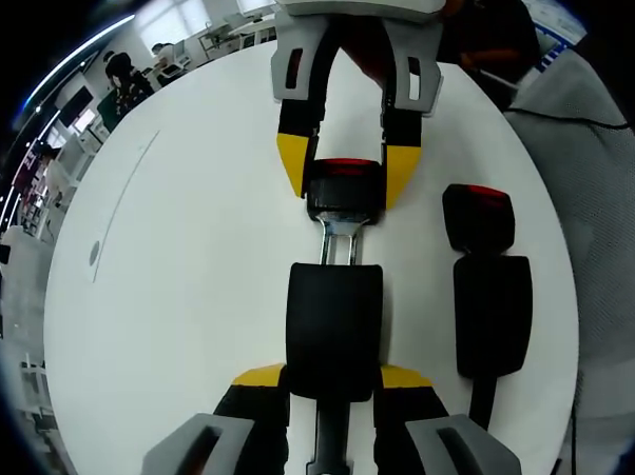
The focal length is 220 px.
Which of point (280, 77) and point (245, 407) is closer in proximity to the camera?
point (245, 407)

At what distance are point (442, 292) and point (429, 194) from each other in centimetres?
7.2

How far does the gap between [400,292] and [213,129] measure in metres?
0.270

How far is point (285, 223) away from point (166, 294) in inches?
4.67

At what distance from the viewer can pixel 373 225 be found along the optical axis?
14.4 centimetres

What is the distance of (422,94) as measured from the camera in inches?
3.92

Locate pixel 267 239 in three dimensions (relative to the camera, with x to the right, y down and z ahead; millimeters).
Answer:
(-35, 1, 154)

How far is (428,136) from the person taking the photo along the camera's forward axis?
17.1cm

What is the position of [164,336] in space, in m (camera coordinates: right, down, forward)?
(-0.127, 0.077, 0.138)

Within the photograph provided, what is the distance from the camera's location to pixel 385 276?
12.9cm

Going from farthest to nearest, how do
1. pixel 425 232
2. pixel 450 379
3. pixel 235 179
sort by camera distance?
1. pixel 235 179
2. pixel 425 232
3. pixel 450 379

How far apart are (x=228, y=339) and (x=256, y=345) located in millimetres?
22

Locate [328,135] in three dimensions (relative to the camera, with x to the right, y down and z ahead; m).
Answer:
(0.009, -0.093, 0.188)

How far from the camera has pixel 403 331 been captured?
11.4 cm

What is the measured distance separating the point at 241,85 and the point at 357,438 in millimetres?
433

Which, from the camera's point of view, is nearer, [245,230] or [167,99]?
[245,230]

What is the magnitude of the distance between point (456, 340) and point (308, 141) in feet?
0.502

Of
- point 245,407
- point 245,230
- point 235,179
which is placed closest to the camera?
point 245,407

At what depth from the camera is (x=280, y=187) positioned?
171mm

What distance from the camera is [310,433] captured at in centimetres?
9.6

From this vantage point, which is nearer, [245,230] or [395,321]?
[395,321]

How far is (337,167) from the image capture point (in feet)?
0.471

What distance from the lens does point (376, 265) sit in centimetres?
10.2
